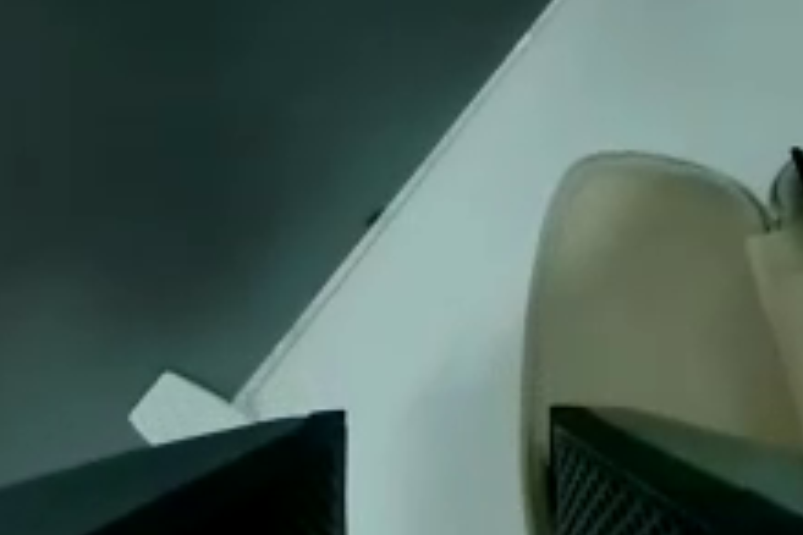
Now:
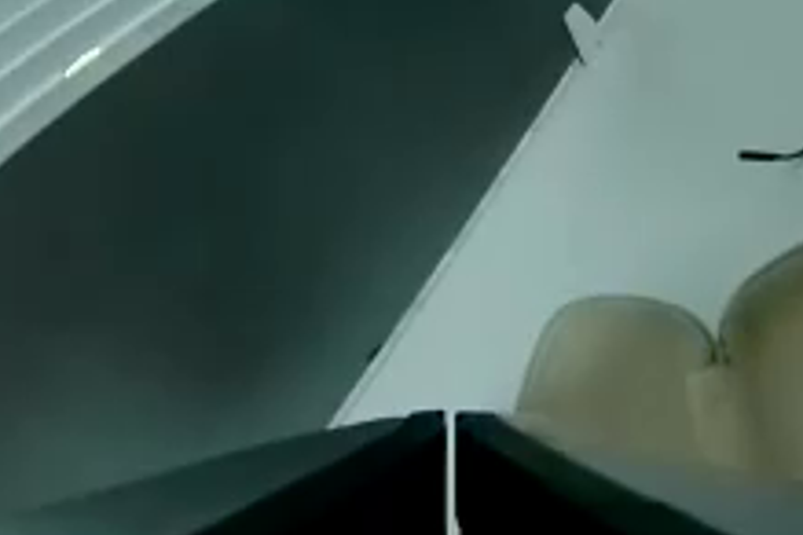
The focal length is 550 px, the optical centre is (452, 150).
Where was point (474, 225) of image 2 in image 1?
[484, 103]
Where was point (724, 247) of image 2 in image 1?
[760, 120]
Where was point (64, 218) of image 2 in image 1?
[37, 45]
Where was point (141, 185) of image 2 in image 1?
[125, 16]
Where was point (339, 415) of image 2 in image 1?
[327, 290]
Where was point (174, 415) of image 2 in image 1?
[148, 274]
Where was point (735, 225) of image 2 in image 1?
[771, 99]
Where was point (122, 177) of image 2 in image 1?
[105, 6]
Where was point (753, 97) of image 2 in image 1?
out of view
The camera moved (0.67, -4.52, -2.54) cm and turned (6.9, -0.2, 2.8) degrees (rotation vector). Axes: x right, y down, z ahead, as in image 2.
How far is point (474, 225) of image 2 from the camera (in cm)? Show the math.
In image 1: (484, 103)
Lens distortion: small
Without the rotation = (484, 103) rotated by (-6.9, 0.2, -2.8) degrees = (485, 168)
Parallax in y = 168 - 225 = -57 px
Pixels from centre = 168 - 150 = 18 px
Depth = (focal length * move down - pixels from centre * move ahead) / parallax = (550 * (-4.52) - 18 * (-2.54)) / (-57) = (-2486 - (-45.72)) / (-57) = -2440.28 / (-57) = 42.8 cm
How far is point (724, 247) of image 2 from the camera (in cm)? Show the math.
In image 1: (760, 120)
Lens distortion: too large to triangulate
Estimated depth ~ 28.3 cm
